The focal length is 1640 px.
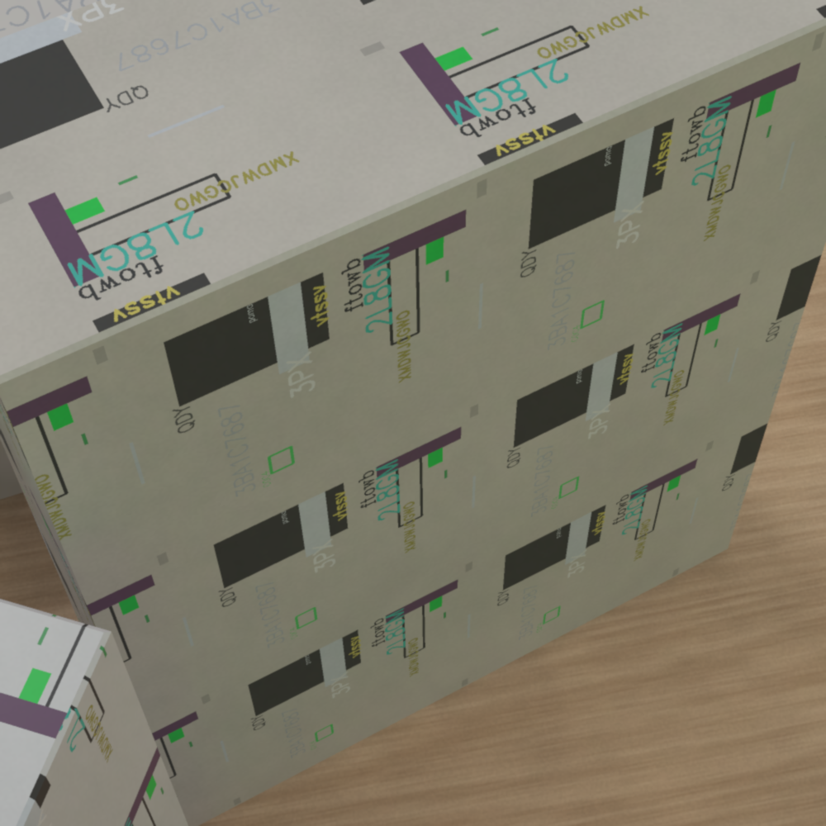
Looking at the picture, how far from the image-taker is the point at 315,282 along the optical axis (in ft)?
0.819

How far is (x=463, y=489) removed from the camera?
0.329 meters

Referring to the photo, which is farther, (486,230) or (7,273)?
(486,230)

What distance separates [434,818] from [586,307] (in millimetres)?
157

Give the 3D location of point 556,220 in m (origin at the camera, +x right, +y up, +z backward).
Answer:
(0.024, 0.032, -0.270)

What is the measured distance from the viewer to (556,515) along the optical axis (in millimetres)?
362

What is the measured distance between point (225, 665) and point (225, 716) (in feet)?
0.080

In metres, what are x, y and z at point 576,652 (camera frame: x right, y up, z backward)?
(0.042, -0.062, -0.421)

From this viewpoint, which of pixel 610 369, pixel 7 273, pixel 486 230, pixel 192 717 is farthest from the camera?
pixel 192 717

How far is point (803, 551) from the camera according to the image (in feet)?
1.431

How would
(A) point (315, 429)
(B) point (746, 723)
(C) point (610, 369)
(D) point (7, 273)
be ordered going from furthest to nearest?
(B) point (746, 723) > (C) point (610, 369) > (A) point (315, 429) > (D) point (7, 273)

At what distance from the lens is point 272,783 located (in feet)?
1.313

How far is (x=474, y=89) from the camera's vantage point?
258 millimetres

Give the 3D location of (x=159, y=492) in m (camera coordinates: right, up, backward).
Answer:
(-0.042, -0.013, -0.273)

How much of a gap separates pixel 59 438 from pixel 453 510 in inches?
4.26

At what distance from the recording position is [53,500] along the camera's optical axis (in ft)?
0.849

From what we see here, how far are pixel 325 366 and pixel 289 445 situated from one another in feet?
0.066

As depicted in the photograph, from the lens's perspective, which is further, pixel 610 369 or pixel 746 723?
pixel 746 723

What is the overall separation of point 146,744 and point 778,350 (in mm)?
158

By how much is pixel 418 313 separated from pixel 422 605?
0.110 metres

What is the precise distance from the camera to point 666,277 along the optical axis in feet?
0.998

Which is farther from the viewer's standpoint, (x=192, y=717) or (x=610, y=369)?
(x=192, y=717)

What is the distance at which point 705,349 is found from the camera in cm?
33.6
